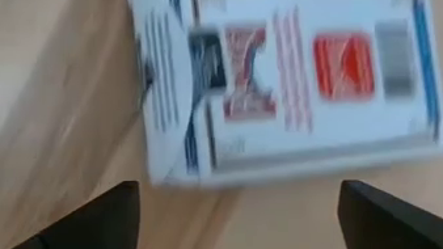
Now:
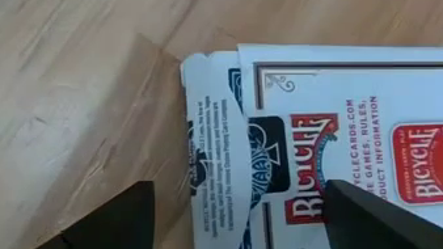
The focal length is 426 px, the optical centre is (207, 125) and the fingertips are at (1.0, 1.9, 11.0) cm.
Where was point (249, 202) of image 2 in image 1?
[191, 102]
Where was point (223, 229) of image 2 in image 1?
[171, 126]
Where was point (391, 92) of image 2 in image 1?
[309, 7]
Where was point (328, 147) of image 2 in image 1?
[258, 54]
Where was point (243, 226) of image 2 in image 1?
[187, 121]
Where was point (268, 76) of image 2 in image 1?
out of view
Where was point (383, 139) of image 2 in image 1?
[305, 48]
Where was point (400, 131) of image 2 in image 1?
[319, 40]
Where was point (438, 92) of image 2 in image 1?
[350, 7]
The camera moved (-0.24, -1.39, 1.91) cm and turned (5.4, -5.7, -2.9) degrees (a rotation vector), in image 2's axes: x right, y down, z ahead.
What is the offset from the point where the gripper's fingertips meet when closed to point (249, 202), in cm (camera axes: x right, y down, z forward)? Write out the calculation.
Same point in image 1: (191, 102)
Lens distortion: small
With the camera's turn undone = (191, 102) rotated by (-5.4, 5.7, 2.9) degrees = (234, 142)
Shift in y = 142 − 202 = -60 px
Pixels from centre = 142 − 125 = 17 px
Depth = (focal length × move down − pixels from centre × move ahead) / shift = (426 × (-1.39) − 17 × 1.91) / (-60) = (-592.14 − 32.47) / (-60) = -624.61 / (-60) = 10.4 cm
Right of the camera = (x − centre x) × depth / focal length = (249 − 207) × 10.4 / 426 = 1.0 cm
Down from the camera = (y − centre y) × depth / focal length = (202 − 125) × 10.4 / 426 = 1.9 cm
From the fingertips = (right, down, depth) − fingertips = (1.0, 1.9, 10.4) − (1.0, 1.9, 11.0) = (0.0, 0.0, -0.6) cm
Between the fingers? yes
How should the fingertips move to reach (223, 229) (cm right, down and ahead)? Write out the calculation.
Same point in image 1: (171, 126)
Lens distortion: small
With the camera's turn undone = (171, 126) rotated by (-5.4, 5.7, 2.9) degrees = (212, 165)
Shift in y = 165 − 229 = -64 px
Pixels from centre = 165 − 125 = 40 px
Depth = (focal length × move down − pixels from centre × move ahead) / shift = (426 × (-1.39) − 40 × 1.91) / (-64) = (-592.14 − 76.4) / (-64) = -668.54 / (-64) = 10.4 cm
Right of the camera = (x − centre x) × depth / focal length = (223 − 207) × 10.4 / 426 = 0.4 cm
Down from the camera = (y − centre y) × depth / focal length = (229 − 125) × 10.4 / 426 = 2.5 cm
From the fingertips = (right, down, depth) − fingertips = (0.4, 2.5, 10.4) − (1.0, 1.9, 11.0) = (-0.6, 0.6, -0.6) cm
Between the fingers? yes
